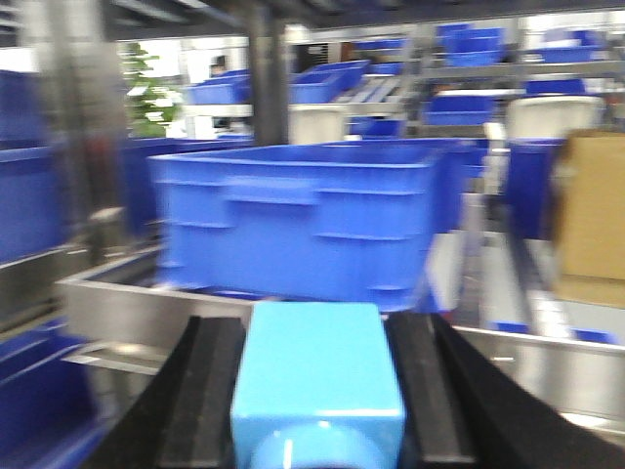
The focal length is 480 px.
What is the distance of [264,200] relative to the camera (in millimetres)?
541

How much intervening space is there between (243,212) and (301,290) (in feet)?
0.370

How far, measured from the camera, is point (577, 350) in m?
0.468

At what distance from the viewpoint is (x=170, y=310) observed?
0.532 meters

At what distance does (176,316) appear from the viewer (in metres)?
0.539

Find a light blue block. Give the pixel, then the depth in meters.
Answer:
(317, 375), 0.086 meters

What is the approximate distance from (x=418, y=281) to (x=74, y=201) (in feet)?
1.524

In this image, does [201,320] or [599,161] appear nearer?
[201,320]

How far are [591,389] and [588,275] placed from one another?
0.110 metres

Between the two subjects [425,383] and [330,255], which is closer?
[425,383]

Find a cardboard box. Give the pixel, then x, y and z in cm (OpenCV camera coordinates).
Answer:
[591,210], at (28.9, -1.0, 50.4)

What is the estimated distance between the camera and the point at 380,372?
0.087 metres

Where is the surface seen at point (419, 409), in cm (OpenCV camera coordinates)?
(1.8, 3.1, 8.1)

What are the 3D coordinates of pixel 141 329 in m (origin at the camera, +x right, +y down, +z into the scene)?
(-0.181, 0.117, 0.521)

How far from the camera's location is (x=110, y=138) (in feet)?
2.130

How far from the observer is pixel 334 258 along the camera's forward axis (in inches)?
21.14

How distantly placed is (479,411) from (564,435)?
0.039ft

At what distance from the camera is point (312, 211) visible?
0.529 m

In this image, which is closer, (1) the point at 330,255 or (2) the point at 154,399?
(2) the point at 154,399
